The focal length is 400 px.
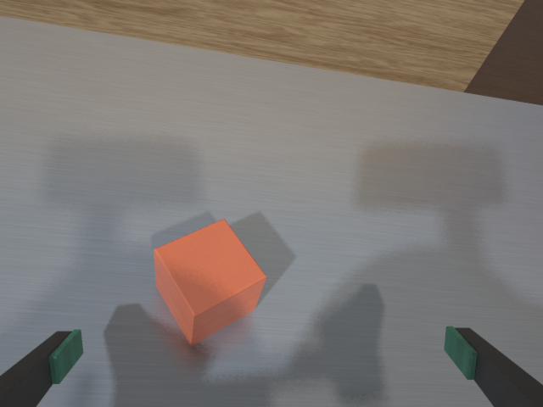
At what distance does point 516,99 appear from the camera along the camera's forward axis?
1.630 m

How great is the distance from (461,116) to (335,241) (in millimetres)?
153

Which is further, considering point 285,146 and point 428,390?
point 285,146

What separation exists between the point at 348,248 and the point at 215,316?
0.075 m

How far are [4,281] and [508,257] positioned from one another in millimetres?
220

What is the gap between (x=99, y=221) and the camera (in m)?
0.165

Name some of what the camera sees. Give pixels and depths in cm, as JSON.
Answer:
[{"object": "cube", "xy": [207, 280], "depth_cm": 12.8}]

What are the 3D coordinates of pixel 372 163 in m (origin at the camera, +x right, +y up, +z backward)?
(0.057, 0.022, -0.221)

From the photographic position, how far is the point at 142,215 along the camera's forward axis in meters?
0.171

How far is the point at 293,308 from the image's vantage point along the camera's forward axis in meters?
0.157

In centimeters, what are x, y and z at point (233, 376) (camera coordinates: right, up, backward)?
(-1.3, -6.0, -13.7)

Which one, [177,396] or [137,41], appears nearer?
[177,396]

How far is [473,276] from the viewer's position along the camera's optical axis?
184 mm

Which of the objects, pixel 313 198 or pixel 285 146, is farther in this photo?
pixel 285 146

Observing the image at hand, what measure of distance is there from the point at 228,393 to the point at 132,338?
0.125 ft

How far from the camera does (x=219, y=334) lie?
0.145 meters

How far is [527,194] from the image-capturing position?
0.230 meters

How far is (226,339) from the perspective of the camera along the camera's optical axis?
14.4 centimetres
